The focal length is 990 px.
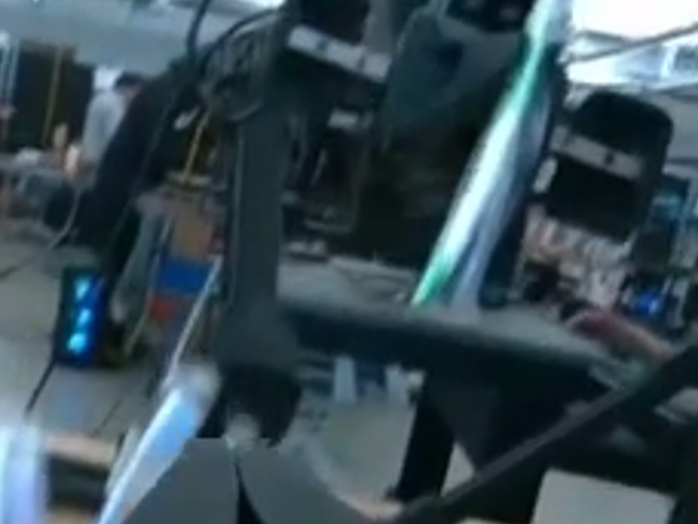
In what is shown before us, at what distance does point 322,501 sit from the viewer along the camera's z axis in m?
0.090

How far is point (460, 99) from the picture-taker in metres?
0.441

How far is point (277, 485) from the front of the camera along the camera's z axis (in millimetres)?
93

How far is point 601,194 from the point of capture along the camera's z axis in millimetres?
472

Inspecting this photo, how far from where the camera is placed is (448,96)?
1.471 feet
